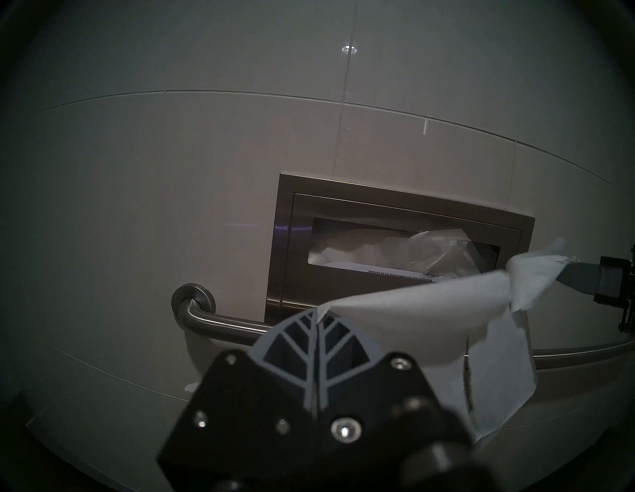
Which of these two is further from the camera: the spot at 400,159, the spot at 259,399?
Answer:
Looks like the spot at 400,159.
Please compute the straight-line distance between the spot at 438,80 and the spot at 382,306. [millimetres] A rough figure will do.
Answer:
It's about 386 mm.
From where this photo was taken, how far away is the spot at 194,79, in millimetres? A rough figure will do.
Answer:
About 348 mm from the camera.
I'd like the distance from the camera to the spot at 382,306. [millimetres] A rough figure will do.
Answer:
Approximately 145 mm.
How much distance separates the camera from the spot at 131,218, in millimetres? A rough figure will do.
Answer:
393 mm.
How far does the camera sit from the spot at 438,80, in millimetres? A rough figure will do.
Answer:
It's about 338 mm away.
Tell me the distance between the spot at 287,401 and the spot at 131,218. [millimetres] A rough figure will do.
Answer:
Best guess: 472 mm.
